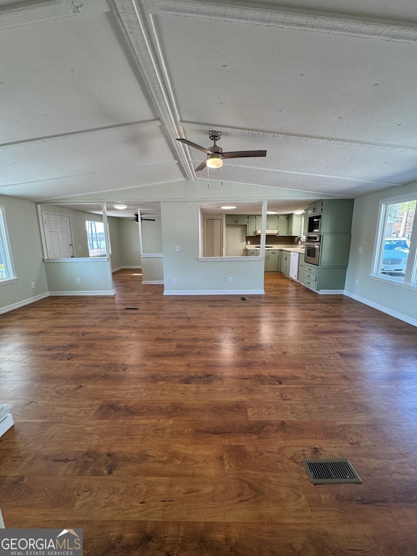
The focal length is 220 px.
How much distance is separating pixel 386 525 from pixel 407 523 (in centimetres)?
12

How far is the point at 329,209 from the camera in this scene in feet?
17.6

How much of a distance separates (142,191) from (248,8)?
4.55 m

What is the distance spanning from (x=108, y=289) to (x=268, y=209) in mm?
5519

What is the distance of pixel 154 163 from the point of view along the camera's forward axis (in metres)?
3.85

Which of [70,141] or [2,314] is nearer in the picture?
[70,141]

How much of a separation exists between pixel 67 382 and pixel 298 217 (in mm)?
8378

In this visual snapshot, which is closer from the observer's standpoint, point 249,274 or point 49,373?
point 49,373

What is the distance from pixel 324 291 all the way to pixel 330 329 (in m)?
2.42

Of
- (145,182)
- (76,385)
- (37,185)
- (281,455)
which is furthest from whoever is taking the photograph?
(145,182)

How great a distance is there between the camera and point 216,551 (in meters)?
1.04

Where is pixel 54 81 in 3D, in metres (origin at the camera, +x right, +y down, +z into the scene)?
(-1.19, -1.51, 1.69)

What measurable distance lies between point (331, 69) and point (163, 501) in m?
2.96

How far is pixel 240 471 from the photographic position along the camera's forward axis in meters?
1.41

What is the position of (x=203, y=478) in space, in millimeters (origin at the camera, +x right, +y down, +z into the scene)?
(-30, 1252, 1365)

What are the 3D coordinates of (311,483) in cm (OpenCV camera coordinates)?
(63, 125, 134)

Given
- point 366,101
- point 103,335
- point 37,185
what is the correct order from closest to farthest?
1. point 366,101
2. point 103,335
3. point 37,185

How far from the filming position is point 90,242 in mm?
8109

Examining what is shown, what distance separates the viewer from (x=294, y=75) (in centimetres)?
162

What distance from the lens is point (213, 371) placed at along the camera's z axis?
2.47 m

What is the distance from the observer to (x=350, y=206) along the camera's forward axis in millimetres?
5363

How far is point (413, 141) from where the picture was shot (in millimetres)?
2352

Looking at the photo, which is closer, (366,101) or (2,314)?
(366,101)
